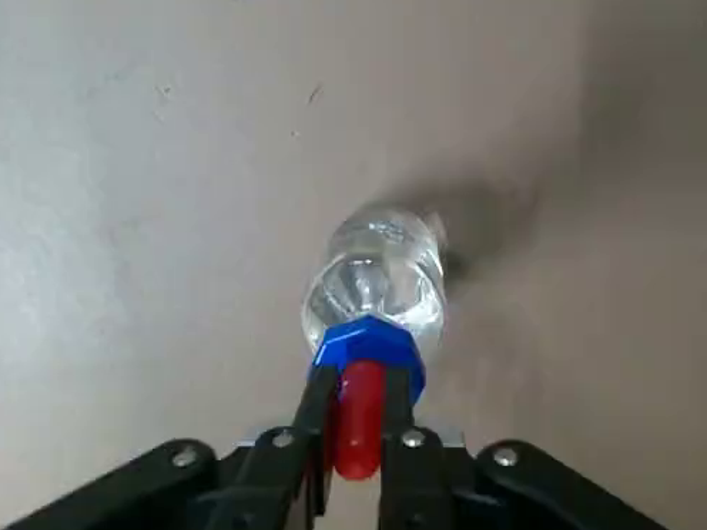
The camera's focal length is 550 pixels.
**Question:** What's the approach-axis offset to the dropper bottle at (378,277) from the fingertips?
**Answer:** Something like 5.4 cm.

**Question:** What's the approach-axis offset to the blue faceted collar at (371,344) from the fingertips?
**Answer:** Something like 0.9 cm.

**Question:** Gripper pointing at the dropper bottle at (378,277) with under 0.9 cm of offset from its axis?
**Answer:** no

